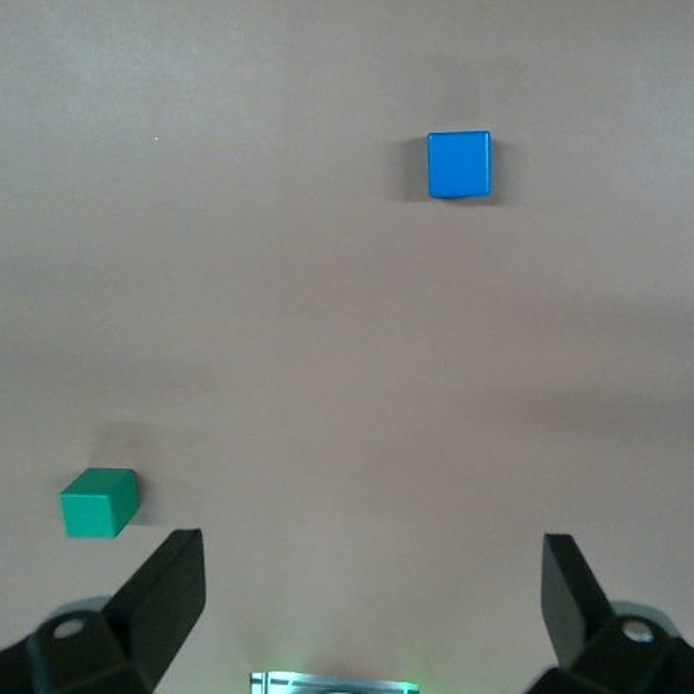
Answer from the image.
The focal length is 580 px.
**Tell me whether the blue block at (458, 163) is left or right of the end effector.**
right

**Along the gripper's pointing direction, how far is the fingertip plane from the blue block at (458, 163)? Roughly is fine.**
31 centimeters

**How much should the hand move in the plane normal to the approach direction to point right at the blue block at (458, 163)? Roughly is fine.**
5 centimeters to the right and 16 centimeters up

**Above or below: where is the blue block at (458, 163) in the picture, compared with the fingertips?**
above

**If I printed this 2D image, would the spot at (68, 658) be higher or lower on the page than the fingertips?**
lower

